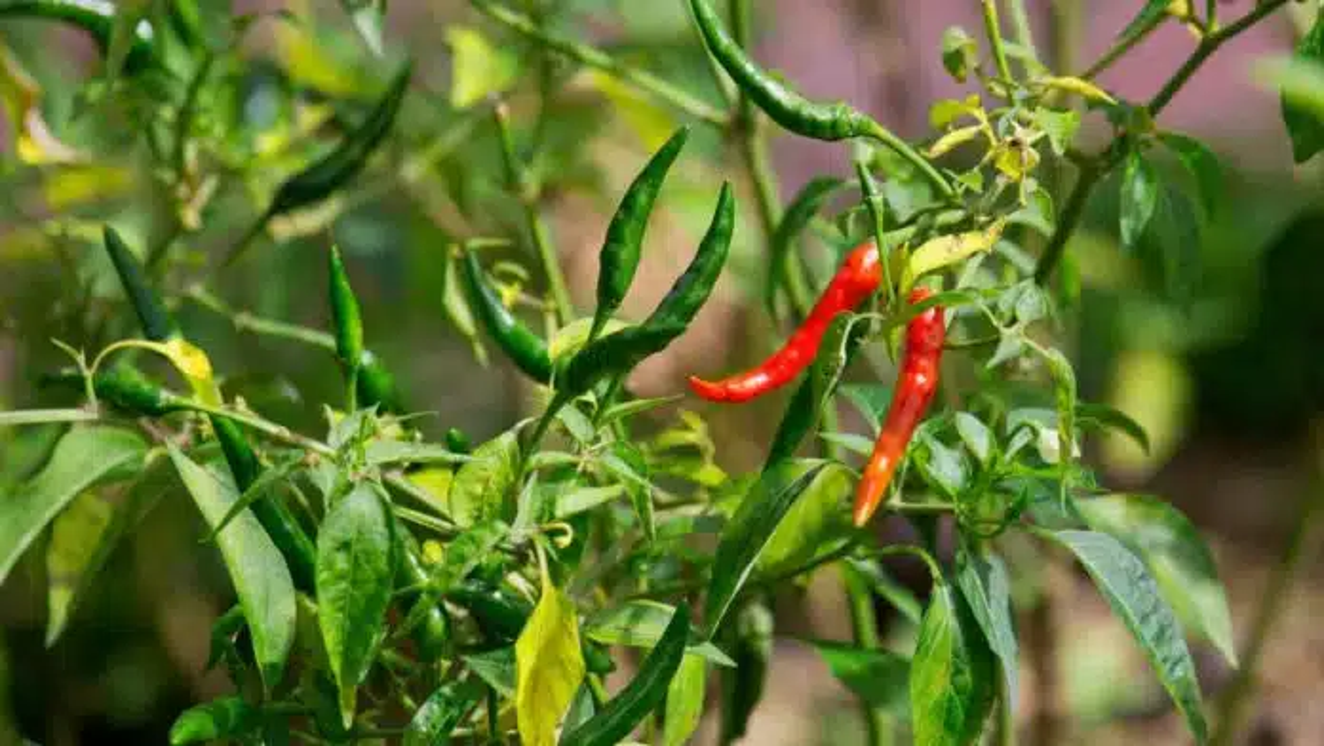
How long is the red chili pepper at (904, 404) physically (m)? -> 0.052 metres.
Between the red chili pepper at (904, 404) and the narrow pointed leaf at (248, 566), what's the distance (m)? -> 0.143 metres.
